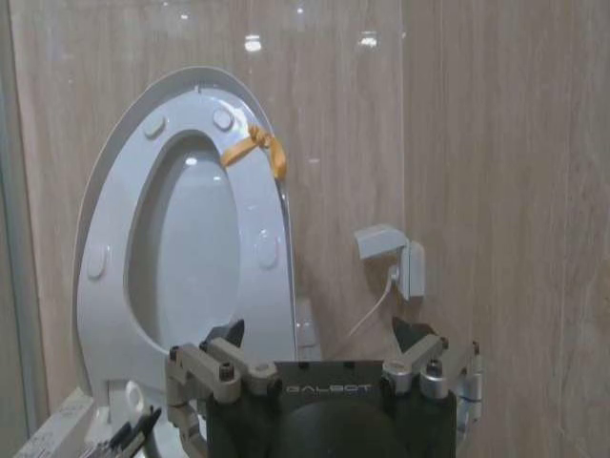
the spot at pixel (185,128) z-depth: 54cm.
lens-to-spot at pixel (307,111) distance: 80cm.
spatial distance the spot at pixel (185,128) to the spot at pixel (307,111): 35cm.
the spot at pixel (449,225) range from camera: 54cm.
